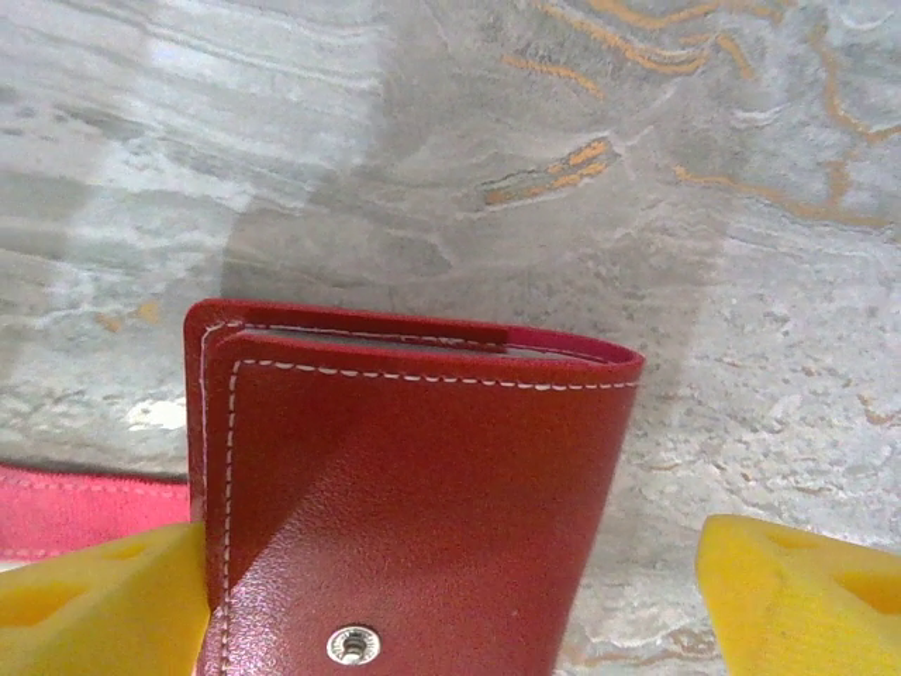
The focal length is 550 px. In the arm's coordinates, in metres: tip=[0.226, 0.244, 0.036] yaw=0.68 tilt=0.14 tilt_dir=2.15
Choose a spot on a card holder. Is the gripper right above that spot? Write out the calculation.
Card holder: at (401, 475)
Where the gripper would land: (458, 546)
Gap right in the image ≈ -0.008 m
Gap up in the image ≈ 0.018 m
Image right, in the arm's axes = (cos(yaw), sin(yaw)) = (cos(0.68), sin(0.68)) = (0.778, 0.629)
Image up, in the arm's axes = (-sin(yaw), cos(yaw)) = (-0.629, 0.778)
Move = gap right * image right + gap up * image up = -0.008 * (0.778, 0.629) + 0.018 * (-0.629, 0.778) = (-0.018, 0.009) m
Target = tip + move = (0.226, 0.244) + (-0.018, 0.009) = (0.208, 0.253) m
Distance to move = sqrt((-0.018)^2 + 0.009^2) = 0.02012 m
Lined up (within 0.02 m)? 0.02012 >= 0.02, so no
